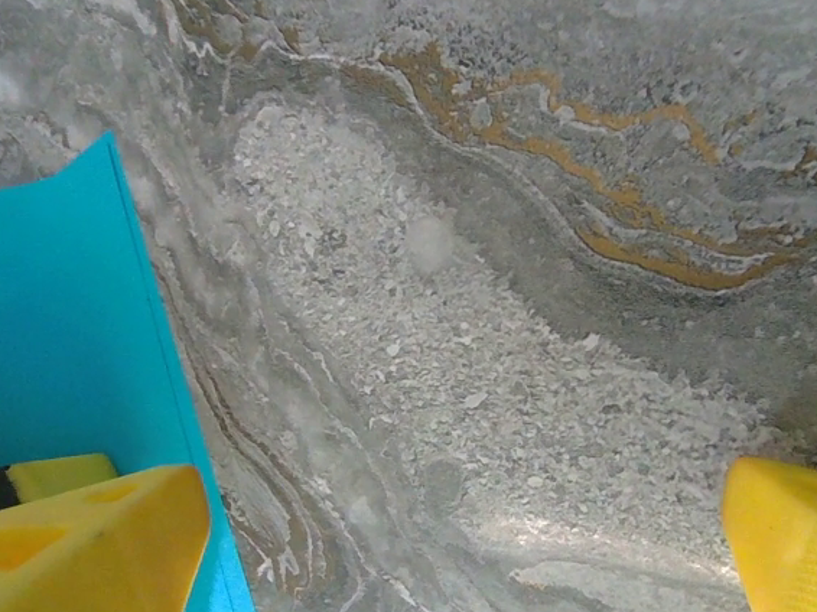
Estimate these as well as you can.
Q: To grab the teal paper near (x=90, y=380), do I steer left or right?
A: left
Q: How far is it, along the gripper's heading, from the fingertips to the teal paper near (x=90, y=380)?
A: ~9.6 cm
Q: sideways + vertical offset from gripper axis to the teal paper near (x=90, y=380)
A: left: 13.3 cm; down: 4.7 cm
